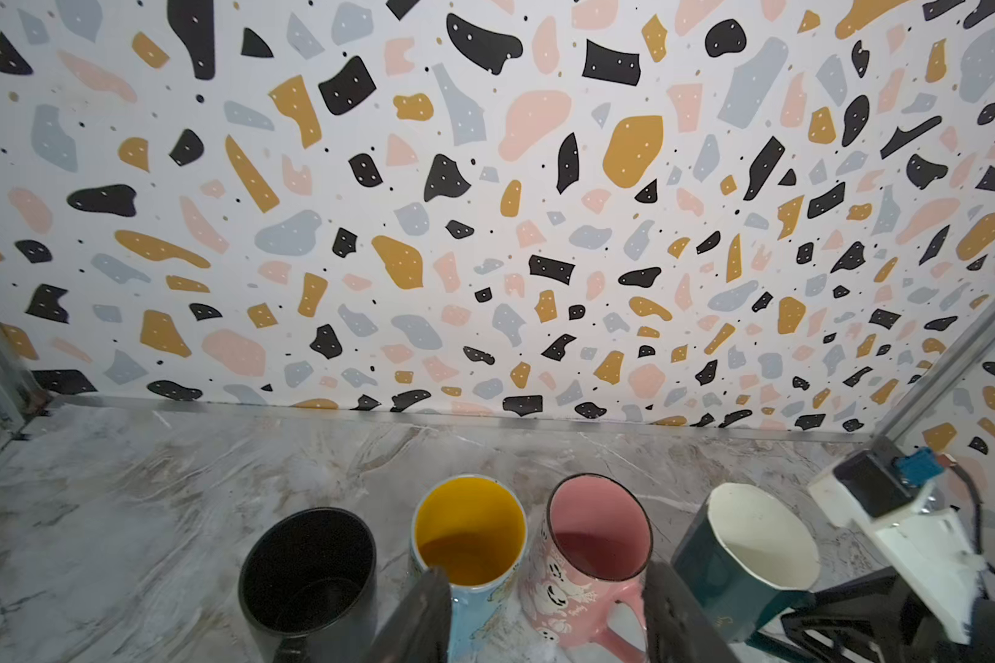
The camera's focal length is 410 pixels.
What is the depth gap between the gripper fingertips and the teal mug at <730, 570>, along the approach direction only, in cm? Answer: 13.0 centimetres
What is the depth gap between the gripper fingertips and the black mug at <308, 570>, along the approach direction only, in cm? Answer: 16.5 centimetres
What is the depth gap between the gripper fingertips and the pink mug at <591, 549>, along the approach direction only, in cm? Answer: 21.0 centimetres
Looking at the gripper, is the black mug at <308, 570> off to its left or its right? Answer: Left
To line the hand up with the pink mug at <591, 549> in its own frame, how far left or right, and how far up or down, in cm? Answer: Right: 4.3 centimetres, down: 24.0 centimetres
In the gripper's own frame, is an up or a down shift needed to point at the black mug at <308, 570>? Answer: Down
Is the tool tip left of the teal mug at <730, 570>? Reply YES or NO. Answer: YES
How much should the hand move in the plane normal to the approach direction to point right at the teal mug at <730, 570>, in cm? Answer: Right: 12.8 centimetres, down: 16.4 centimetres
